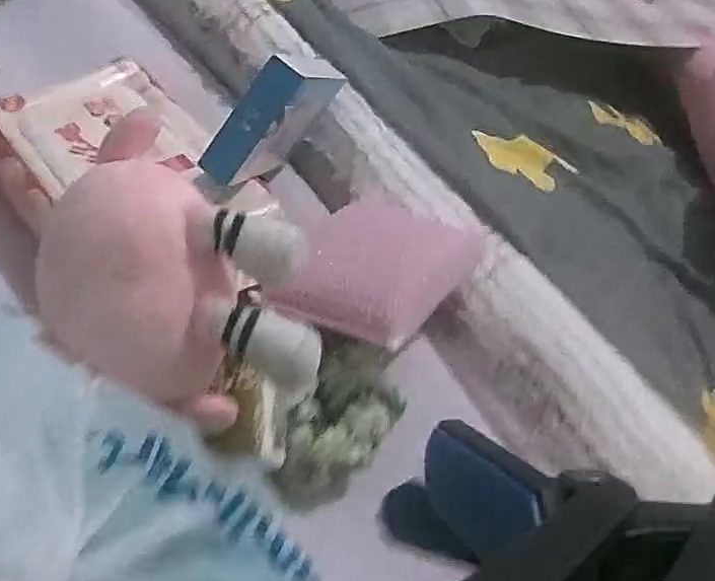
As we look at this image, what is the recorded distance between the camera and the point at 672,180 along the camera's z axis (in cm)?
60.7

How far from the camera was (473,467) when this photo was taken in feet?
0.413

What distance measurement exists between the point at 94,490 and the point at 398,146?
12.39 inches

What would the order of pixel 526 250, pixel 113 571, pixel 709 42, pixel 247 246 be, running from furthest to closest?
pixel 709 42 → pixel 526 250 → pixel 247 246 → pixel 113 571

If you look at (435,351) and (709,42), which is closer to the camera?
(435,351)

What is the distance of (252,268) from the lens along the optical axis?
0.279m

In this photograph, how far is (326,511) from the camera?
1.115ft

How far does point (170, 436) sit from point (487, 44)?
1.631ft

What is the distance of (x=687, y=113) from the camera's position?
2.158 feet

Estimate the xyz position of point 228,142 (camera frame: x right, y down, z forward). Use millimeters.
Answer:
(-62, -73, 366)

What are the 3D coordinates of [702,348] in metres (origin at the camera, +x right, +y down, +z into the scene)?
(0.234, 0.040, 0.474)

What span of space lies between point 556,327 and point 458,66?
0.885 ft

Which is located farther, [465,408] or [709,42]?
[709,42]

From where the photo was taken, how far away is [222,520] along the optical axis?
24.7 centimetres

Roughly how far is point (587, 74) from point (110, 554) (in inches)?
24.01

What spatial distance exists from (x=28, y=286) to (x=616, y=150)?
1.529 ft

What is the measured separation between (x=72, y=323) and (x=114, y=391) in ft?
0.109

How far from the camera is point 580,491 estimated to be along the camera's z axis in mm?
101

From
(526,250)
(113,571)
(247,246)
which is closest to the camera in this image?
(113,571)

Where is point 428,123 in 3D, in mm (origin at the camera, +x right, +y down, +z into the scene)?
(51, -114, 519)

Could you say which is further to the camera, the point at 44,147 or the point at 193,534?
the point at 44,147

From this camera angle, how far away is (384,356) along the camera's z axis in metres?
0.375

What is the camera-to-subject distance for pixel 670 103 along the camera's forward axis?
0.695 metres
